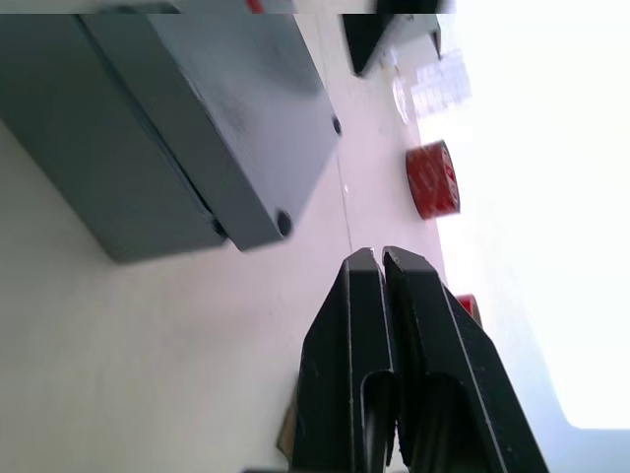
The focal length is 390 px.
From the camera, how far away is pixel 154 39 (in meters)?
0.08

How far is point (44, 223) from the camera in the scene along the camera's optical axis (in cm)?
10.5

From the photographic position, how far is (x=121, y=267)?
4.85 inches

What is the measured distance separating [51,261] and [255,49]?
0.266ft

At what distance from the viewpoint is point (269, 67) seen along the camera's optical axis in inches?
4.59

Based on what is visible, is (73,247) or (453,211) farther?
(453,211)

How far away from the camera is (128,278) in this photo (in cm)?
12.5

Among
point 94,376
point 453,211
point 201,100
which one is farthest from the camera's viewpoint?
point 453,211

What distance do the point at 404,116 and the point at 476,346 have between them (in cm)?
51.7

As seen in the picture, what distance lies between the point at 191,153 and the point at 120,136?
1.8 centimetres

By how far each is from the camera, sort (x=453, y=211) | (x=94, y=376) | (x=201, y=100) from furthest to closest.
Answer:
1. (x=453, y=211)
2. (x=94, y=376)
3. (x=201, y=100)

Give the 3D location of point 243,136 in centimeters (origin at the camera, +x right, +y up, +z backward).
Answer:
(-1.8, 2.5, -9.7)

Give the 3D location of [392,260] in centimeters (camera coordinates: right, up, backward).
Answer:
(1.8, -0.5, -8.8)

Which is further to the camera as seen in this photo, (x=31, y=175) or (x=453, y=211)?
(x=453, y=211)

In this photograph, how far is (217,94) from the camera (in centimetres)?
9.1

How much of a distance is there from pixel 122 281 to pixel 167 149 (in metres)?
0.05

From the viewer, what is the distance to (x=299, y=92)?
5.31 inches

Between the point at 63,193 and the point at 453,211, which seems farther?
the point at 453,211

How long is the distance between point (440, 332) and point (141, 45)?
0.08 m

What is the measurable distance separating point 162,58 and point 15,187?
55mm

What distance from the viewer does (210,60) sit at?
0.298 feet

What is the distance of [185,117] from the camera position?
0.09m

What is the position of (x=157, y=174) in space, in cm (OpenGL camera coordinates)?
(-4.0, 1.6, -10.0)
